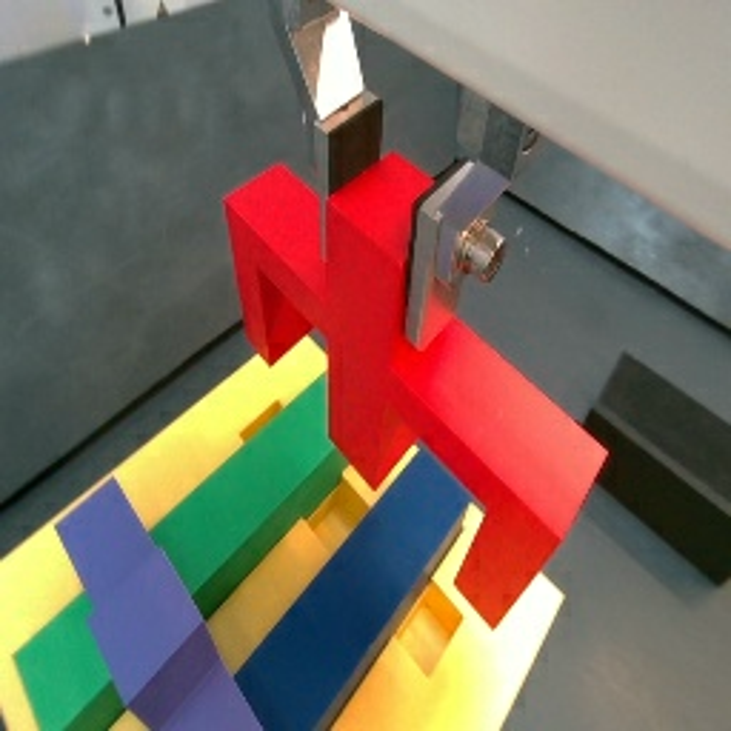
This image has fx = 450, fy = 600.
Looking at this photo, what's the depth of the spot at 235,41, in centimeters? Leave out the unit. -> 42.4
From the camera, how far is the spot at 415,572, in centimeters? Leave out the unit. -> 22.3
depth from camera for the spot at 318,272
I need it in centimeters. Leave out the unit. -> 16.8
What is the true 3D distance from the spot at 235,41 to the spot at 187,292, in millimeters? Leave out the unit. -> 191
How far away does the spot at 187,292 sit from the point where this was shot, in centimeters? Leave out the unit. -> 38.9
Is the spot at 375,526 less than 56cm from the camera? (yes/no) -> yes
